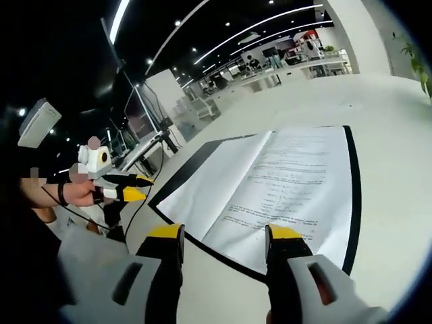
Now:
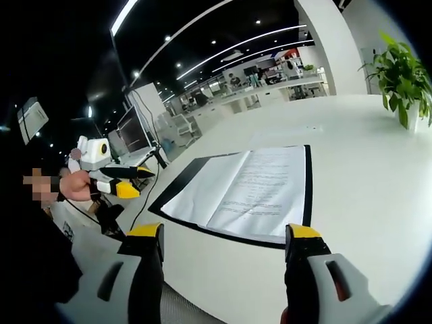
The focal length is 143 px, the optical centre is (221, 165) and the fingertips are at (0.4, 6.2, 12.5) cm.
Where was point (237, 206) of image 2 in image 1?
[248, 215]
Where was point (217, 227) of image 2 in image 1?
[215, 246]
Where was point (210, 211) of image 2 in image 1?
[210, 219]
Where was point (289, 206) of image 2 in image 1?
[329, 225]
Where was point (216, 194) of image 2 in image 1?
[222, 193]
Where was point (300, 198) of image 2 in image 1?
[344, 212]
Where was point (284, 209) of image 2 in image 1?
[321, 230]
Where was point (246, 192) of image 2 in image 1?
[263, 192]
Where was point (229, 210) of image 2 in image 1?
[236, 222]
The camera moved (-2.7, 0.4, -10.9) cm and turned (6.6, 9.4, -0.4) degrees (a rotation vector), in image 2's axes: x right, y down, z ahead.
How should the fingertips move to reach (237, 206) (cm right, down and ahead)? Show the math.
In image 1: (248, 215)
Lens distortion: small
Corrected for the turn = (248, 215) rotated by (-6.6, -9.4, 0.4) degrees = (225, 233)
Shift in y = 233 - 206 = 27 px
Pixels from centre = 233 - 165 = 68 px
Depth = (focal length * move down - pixels from centre * move ahead) / shift = (143 * 0.4 - 68 * (-10.9)) / 27 = (57.2 - (-741.2)) / 27 = 798.4 / 27 = 29.6 cm
Right of the camera ~ 3.4 cm
Down from the camera ~ 8.8 cm
From the fingertips = (right, down, depth) - fingertips = (3.4, 8.8, 29.6) - (0.4, 6.2, 12.5) = (3.0, 2.6, 17.1) cm
Between the fingers? no
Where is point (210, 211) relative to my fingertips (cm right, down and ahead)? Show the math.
In image 1: (210, 219)
Lens distortion: small
Corrected for the turn = (210, 219) rotated by (-6.6, -9.4, 0.4) degrees = (184, 240)
Shift in y = 240 - 211 = 29 px
Pixels from centre = 240 - 165 = 75 px
Depth = (focal length * move down - pixels from centre * move ahead) / shift = (143 * 0.4 - 75 * (-10.9)) / 29 = (57.2 - (-817.5)) / 29 = 874.7 / 29 = 30.2 cm
Right of the camera ~ -2.4 cm
Down from the camera ~ 10.2 cm
From the fingertips = (right, down, depth) - fingertips = (-2.4, 10.2, 30.2) - (0.4, 6.2, 12.5) = (-2.8, 4.0, 17.7) cm
Between the fingers? no
